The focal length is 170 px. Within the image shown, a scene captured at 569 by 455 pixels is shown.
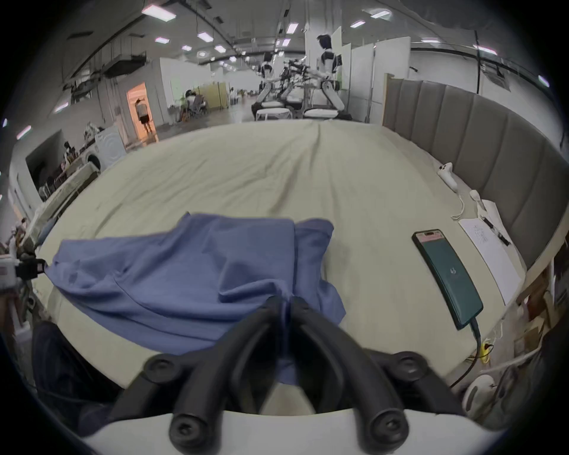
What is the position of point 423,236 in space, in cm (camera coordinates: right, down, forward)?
(21.8, 1.4, 20.8)

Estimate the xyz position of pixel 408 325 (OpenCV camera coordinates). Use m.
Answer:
(0.136, 0.108, 0.132)

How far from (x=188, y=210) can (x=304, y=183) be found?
22.4 cm

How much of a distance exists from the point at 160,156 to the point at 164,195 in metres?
0.422

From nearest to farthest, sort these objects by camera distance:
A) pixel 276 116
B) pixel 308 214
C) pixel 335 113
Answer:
1. pixel 308 214
2. pixel 276 116
3. pixel 335 113

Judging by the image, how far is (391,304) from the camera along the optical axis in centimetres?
15.3

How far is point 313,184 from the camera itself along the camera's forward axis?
1.043 feet

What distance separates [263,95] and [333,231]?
4039 millimetres

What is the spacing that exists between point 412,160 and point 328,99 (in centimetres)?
229.3

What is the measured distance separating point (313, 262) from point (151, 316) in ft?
0.591

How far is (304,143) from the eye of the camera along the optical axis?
1.647 feet

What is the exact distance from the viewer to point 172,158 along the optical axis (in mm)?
509

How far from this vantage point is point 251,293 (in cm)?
13.9

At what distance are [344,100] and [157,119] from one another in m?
6.960

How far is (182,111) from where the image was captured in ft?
15.682

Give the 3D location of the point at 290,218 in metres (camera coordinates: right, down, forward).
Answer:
(0.009, -0.014, 0.252)

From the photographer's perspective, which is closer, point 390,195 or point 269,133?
point 390,195

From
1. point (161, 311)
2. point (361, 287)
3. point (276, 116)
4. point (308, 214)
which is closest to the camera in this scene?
point (161, 311)

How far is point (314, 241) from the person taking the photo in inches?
7.06

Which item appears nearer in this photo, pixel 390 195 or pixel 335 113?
pixel 390 195

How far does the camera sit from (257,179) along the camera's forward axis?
33.9 centimetres

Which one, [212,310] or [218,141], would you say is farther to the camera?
[218,141]

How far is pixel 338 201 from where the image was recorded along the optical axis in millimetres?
279
